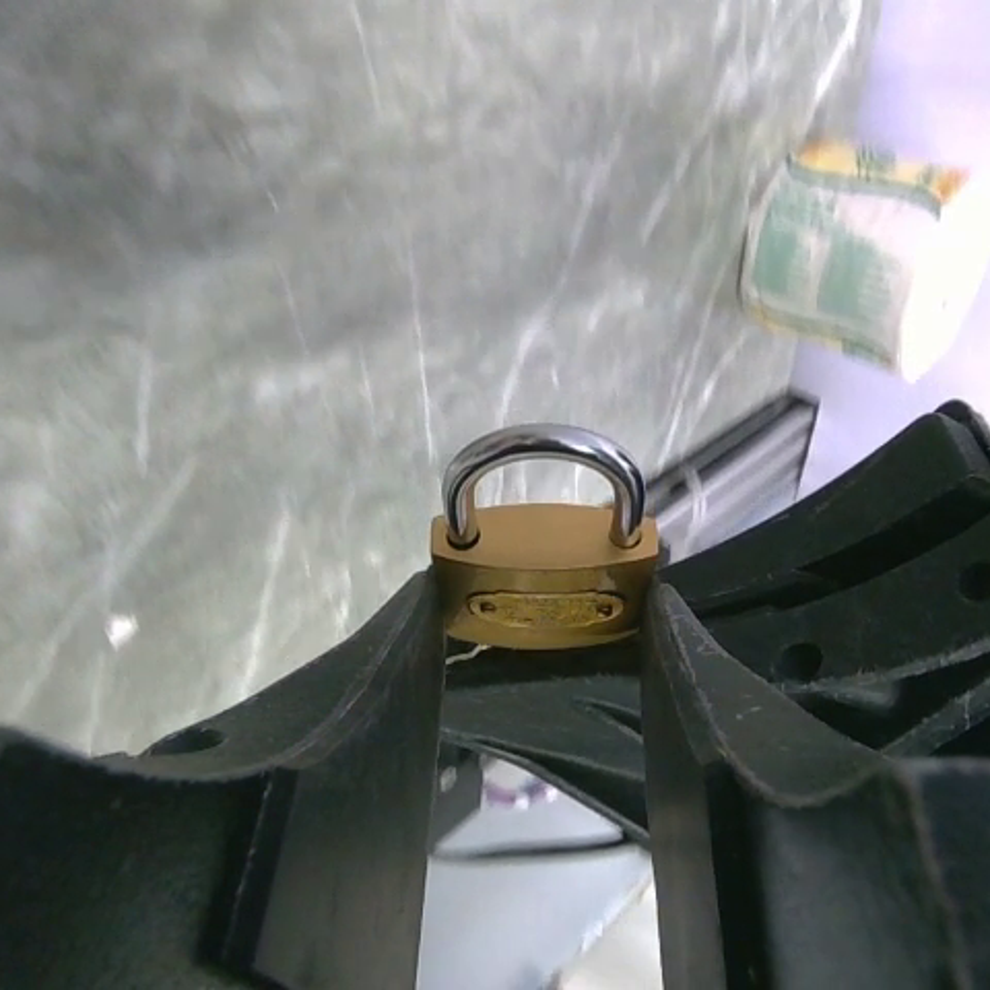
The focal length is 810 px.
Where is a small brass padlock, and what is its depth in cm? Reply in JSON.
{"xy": [541, 576], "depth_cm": 13.2}
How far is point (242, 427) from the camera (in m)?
0.233
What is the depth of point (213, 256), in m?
0.204
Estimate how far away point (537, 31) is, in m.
0.251
